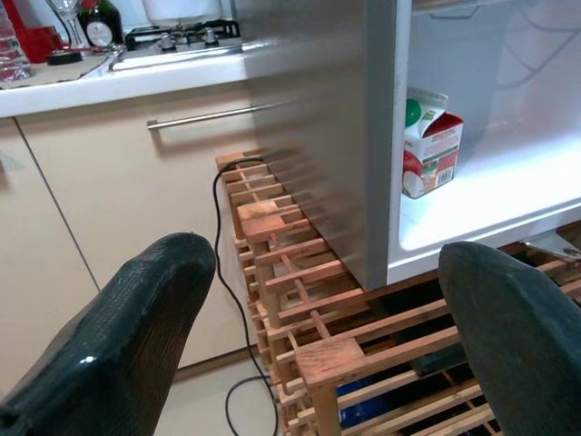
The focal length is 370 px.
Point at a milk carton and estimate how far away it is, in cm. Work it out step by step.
Position in the image: (432, 135)
Edge pixels: (428, 191), (437, 94)
Size in the image = sqrt((437 - 428)^2 + (191 - 94)^2) = 97 px
Physical size: about 10.4 cm
Depth = focal length * physical size / size in the image = 370 * 10.4 / 97 = 39.7 cm
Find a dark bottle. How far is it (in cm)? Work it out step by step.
Position in the image: (100, 17)
Edge pixels: (81, 24), (120, 20)
Size in the image = sqrt((120 - 81)^2 + (24 - 20)^2) = 39 px
Physical size: about 9.1 cm
Depth = focal length * physical size / size in the image = 370 * 9.1 / 39 = 86.3 cm
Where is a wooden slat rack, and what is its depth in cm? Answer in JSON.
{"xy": [310, 290], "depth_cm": 38.0}
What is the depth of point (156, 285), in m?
0.07
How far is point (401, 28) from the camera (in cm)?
23.4
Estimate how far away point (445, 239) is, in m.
0.35
